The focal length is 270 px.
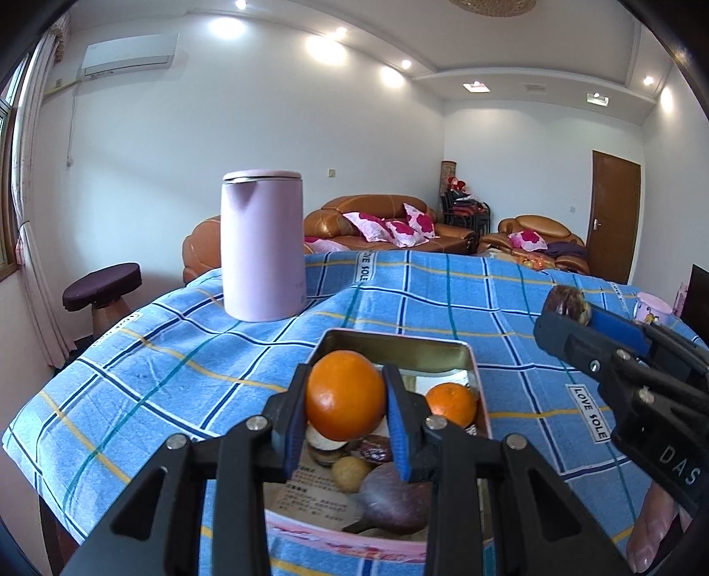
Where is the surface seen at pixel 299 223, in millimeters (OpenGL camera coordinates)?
(-69, 117, -384)

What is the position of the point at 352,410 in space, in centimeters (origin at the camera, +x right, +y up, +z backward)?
(0.2, -3.8, -9.2)

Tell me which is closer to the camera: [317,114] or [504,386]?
[504,386]

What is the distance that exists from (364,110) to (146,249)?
106.88 inches

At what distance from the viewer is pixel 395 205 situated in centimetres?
303.6

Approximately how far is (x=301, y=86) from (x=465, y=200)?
273.5 cm

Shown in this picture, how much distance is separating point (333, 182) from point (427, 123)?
2.224 meters

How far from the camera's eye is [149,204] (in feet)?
4.989

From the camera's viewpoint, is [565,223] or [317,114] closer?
[317,114]

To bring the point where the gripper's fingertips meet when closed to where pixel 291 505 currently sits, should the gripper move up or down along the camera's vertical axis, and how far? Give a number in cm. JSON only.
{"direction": "down", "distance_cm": 10.0}

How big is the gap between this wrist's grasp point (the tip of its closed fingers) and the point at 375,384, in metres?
0.032

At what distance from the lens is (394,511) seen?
4.33 inches

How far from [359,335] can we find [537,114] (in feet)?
15.643

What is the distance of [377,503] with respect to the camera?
0.382ft

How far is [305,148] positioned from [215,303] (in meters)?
2.433

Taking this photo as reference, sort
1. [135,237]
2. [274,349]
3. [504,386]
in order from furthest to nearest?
[135,237]
[274,349]
[504,386]

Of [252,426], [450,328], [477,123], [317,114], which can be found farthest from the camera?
[477,123]

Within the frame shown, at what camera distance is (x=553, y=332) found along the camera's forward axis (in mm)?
96

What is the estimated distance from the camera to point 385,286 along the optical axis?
0.443 meters

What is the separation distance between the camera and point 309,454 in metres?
0.184

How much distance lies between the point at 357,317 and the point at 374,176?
308.3 cm

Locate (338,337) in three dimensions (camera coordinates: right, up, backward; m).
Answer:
(-0.008, -0.036, -0.282)

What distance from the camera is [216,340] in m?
0.312

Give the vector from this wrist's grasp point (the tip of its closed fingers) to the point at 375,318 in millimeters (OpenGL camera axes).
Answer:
(43, 12, -257)

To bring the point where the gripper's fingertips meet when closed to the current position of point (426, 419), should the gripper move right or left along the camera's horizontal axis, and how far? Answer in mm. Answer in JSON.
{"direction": "right", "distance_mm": 26}

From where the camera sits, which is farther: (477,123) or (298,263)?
(477,123)

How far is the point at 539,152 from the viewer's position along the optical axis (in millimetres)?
2842
